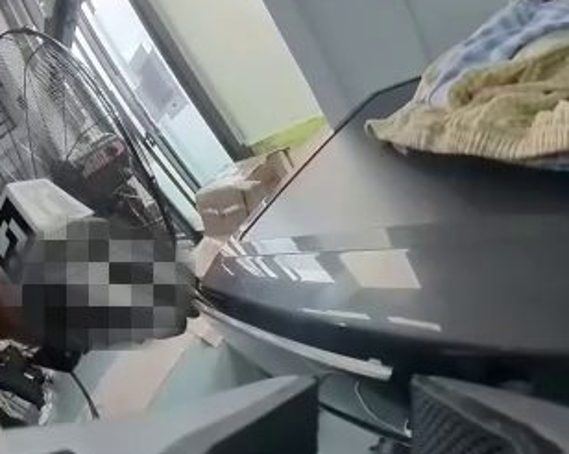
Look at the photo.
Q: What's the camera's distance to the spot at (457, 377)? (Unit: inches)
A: About 3.3 inches
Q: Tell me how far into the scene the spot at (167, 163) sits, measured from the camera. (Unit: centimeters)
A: About 241.9 centimeters
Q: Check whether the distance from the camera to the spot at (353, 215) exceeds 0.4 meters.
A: Nope
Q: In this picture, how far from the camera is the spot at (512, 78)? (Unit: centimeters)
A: About 12.4 centimeters
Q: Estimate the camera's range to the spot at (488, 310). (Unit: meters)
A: About 0.079 meters
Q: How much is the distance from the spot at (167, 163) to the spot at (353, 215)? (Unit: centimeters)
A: About 252.9 centimeters
